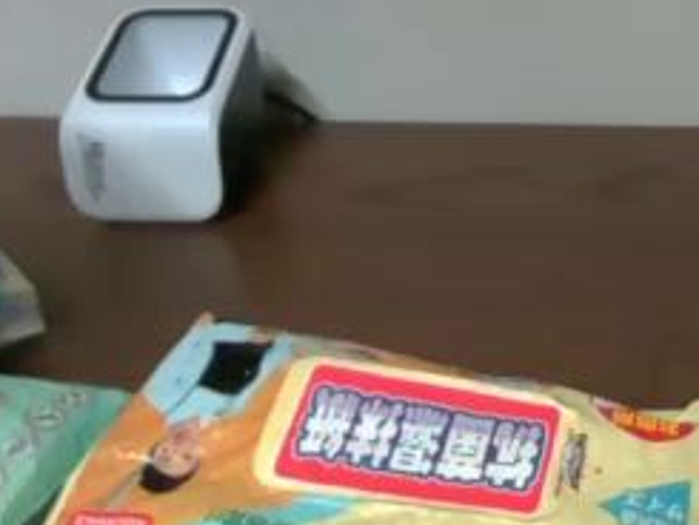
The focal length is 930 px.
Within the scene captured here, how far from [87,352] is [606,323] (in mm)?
230

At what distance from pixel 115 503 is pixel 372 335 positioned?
0.513 feet

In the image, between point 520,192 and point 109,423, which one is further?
point 520,192

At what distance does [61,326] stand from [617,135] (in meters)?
0.34

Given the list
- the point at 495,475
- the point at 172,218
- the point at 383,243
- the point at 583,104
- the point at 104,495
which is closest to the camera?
the point at 495,475

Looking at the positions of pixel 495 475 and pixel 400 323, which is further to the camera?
pixel 400 323

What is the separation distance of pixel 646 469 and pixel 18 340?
0.29 metres

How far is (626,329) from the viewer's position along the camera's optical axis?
1.307 ft

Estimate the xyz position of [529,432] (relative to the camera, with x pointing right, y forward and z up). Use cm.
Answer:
(5.5, 27.9, -5.2)

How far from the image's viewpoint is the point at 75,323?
452mm

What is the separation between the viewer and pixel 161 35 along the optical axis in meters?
0.56

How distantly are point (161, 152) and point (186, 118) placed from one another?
0.02 metres

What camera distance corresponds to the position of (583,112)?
589mm

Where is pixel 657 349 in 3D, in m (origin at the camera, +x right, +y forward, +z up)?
(0.133, 0.384, -0.038)

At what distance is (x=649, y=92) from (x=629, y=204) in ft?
0.37

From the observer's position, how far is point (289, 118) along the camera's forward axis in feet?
2.11

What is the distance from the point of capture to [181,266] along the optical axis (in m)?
0.49

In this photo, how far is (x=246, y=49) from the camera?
0.55 metres

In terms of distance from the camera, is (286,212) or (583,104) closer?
(286,212)

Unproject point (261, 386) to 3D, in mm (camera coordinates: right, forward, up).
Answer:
(-27, 308, -40)

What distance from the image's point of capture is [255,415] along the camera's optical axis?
301mm

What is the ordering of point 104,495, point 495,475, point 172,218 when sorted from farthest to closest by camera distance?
point 172,218, point 104,495, point 495,475

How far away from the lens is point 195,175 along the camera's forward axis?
511 mm
